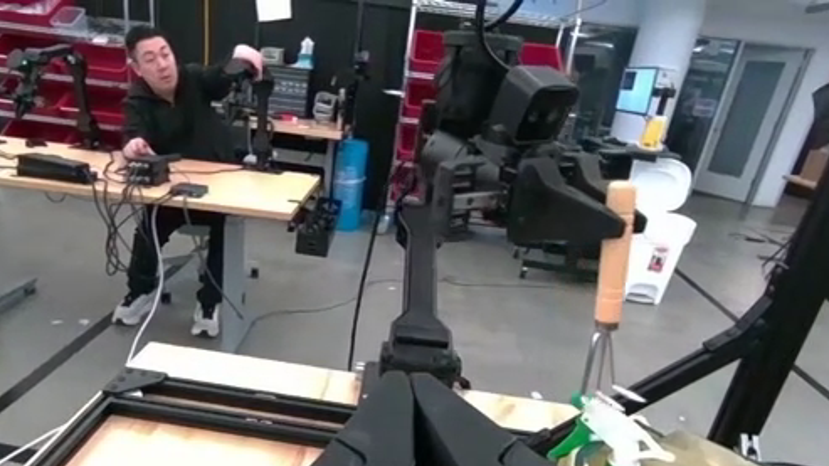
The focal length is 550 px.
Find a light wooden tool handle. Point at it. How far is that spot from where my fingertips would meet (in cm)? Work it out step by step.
Where the fingertips would meet: at (411, 402), depth ≈ 11.0 cm
Light wooden tool handle: at (619, 190), depth ≈ 34.1 cm
Ahead = object depth - fingertip depth = 34.1 - 11.0 = 23.1 cm
Right of the fingertips ≈ 15.2 cm
Down from the fingertips ≈ -9.2 cm
Distance = √(ahead² + right² + down²) = √(23.1² + 15.2² + (-9.2)²) = 29.1 cm
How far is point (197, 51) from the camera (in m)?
4.365
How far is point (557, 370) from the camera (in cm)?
269.1
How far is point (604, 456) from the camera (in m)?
0.483
